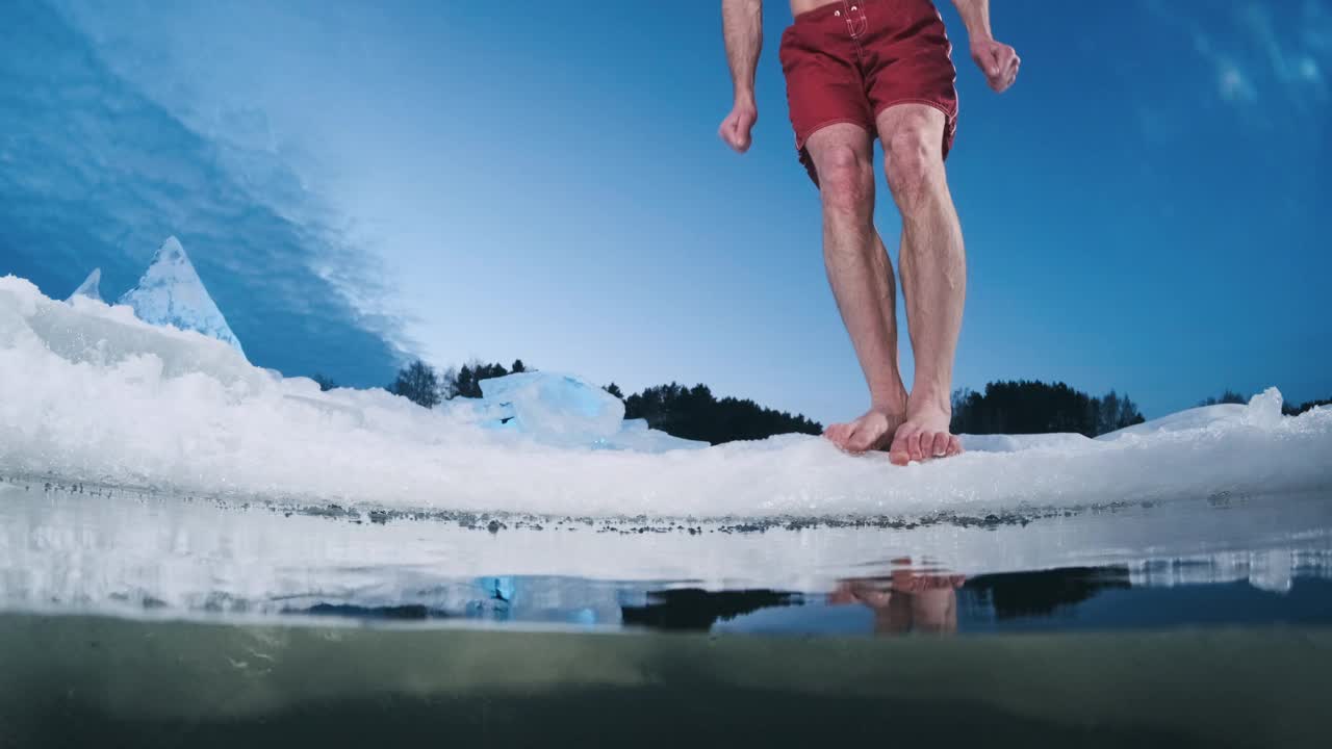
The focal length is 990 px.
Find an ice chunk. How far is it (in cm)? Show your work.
Pixel: (566, 415)
Endpoints: (455, 407), (705, 446)
Apparent span = √((705 − 455)² + (446 − 407)²) = 253 px
True span ≈ 80.0 cm
Depth = focal length × true span ÷ apparent span = 990 × 80.0 ÷ 253 = 313.0 cm
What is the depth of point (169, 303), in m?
3.437
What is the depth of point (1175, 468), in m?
1.398
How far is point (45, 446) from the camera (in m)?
1.496
